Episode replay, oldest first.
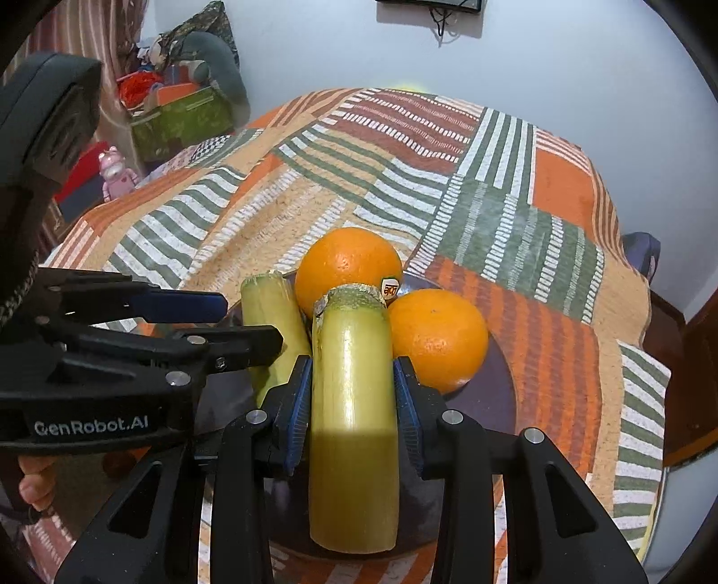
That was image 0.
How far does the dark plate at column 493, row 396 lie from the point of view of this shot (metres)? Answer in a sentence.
The depth is 0.140 m.
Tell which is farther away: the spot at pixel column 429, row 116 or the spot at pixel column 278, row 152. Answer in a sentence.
It's the spot at pixel column 429, row 116.
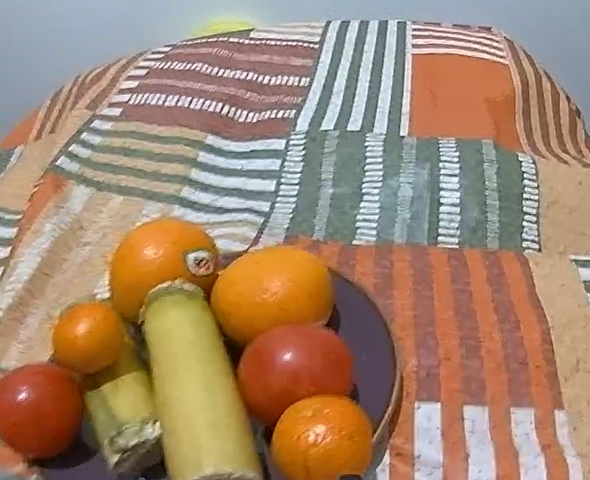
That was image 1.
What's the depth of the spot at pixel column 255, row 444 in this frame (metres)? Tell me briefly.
Roughly 0.186 m.
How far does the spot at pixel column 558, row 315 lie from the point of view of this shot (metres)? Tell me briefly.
Depth: 0.265 m.
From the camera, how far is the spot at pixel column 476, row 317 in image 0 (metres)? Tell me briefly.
About 0.134 m.
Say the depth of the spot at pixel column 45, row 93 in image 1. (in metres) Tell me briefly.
Close to 1.368 m.
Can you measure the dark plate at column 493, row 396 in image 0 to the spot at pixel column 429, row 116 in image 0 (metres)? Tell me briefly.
Around 0.406 m, point to point.
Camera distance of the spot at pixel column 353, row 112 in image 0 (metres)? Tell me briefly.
Maybe 0.336 m.
